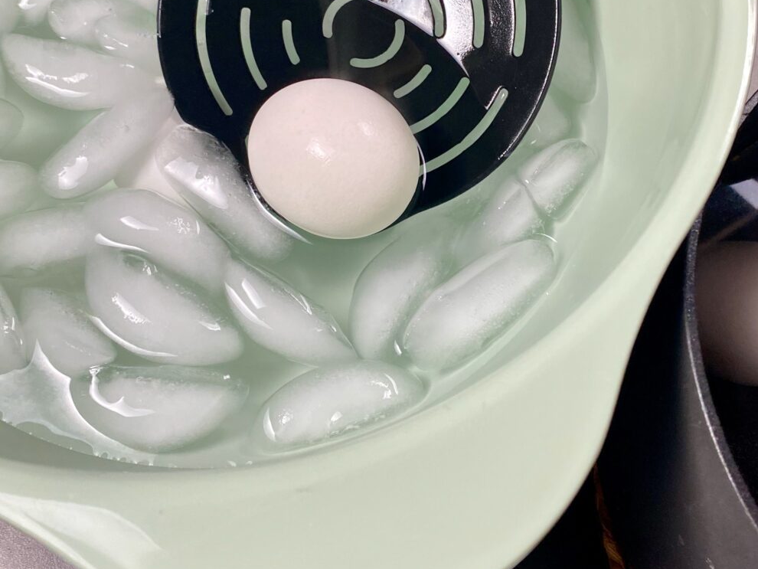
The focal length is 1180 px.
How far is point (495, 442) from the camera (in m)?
0.282
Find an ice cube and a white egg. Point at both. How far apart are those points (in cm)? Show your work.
Ice cube: at (157, 403), depth ≈ 33.3 cm
White egg: at (332, 157), depth ≈ 34.6 cm
Gap in the image plane ≈ 8.5 cm
Depth gap = 34.6 - 33.3 = 1.3 cm
Total distance = √(gap in the image plane² + depth gap²) = √(8.5² + 1.3²) = 8.6 cm
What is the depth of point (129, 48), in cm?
38.1
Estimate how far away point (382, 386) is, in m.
0.334
